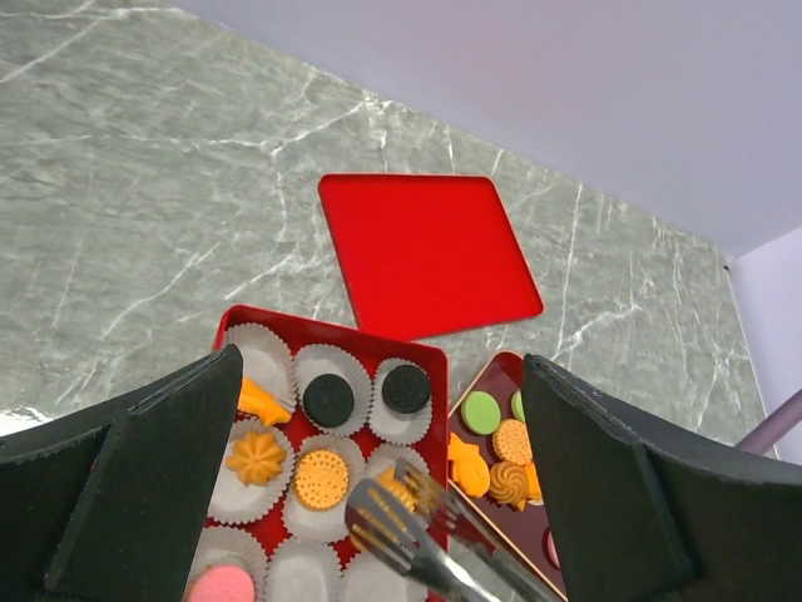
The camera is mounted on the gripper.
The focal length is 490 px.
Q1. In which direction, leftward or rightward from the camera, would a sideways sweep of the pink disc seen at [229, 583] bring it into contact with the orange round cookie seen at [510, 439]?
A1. rightward

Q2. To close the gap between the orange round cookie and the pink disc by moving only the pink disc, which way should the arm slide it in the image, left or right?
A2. right

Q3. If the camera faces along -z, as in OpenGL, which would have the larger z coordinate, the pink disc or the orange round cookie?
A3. the pink disc

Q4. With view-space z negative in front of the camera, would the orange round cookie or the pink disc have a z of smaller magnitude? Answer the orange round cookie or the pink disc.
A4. the pink disc

